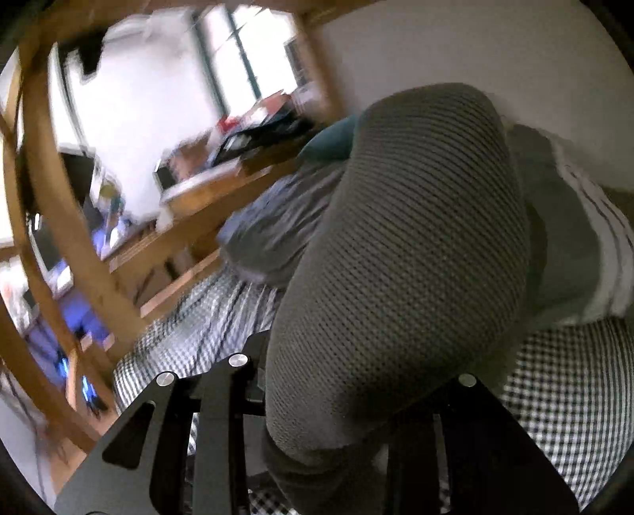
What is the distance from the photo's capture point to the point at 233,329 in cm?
36.1

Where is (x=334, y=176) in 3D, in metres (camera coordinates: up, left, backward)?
(0.172, -0.034, -0.492)

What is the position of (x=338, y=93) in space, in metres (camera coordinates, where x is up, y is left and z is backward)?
(0.757, -0.092, -0.936)

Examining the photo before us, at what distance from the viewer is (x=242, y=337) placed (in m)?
0.340

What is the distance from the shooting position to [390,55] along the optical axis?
0.700m

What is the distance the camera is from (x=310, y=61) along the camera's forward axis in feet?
2.705

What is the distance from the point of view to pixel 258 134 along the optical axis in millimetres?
859

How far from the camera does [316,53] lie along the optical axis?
2.641 ft

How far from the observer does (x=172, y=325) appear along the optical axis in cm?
41.8

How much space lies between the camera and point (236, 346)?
0.330m
